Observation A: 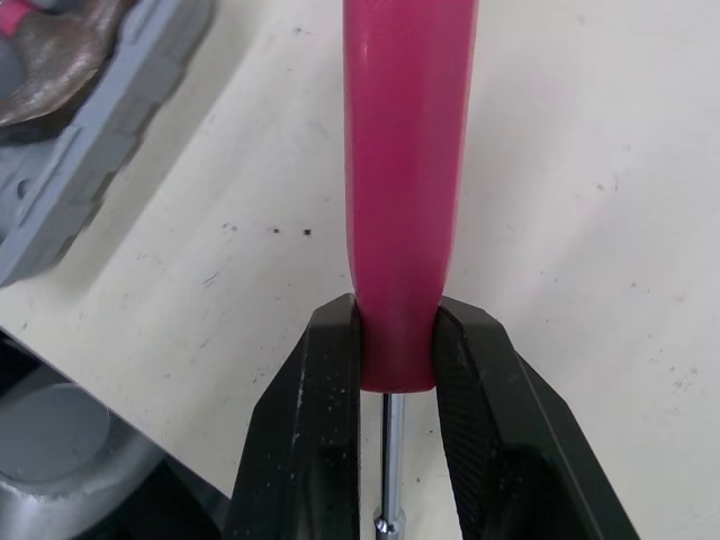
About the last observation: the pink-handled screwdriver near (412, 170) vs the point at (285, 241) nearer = The pink-handled screwdriver near (412, 170).
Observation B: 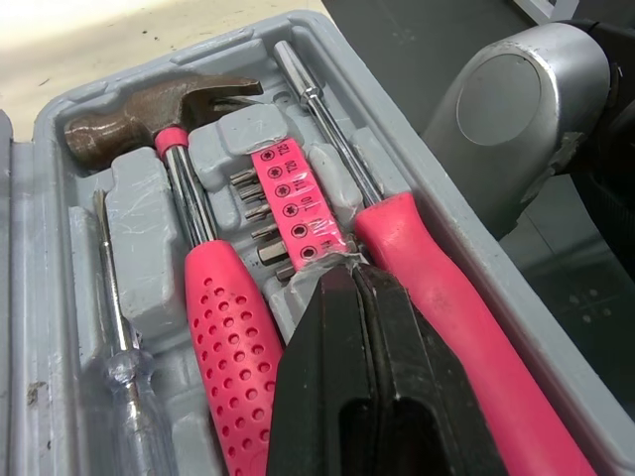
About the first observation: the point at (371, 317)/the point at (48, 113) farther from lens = The point at (48, 113).
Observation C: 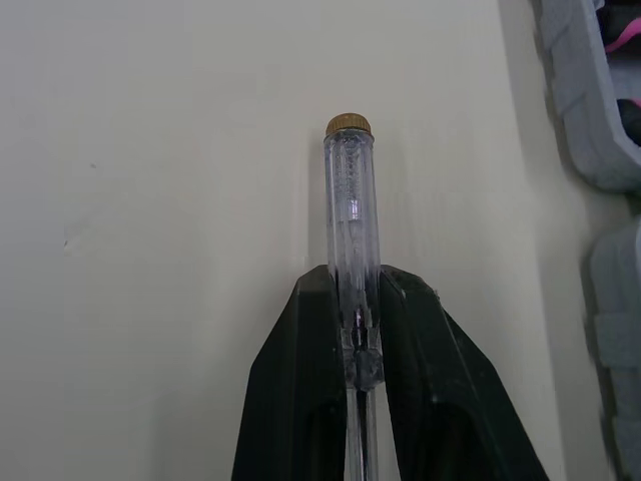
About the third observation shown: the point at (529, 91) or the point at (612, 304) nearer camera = The point at (612, 304).
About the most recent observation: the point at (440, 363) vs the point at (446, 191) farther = The point at (446, 191).
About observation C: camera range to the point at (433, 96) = 12.5 cm.
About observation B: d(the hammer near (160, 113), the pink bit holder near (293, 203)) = 6.3 cm.
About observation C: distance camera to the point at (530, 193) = 11.8 cm.
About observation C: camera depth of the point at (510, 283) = 11.0 cm.
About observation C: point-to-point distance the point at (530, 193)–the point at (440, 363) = 7.7 cm.
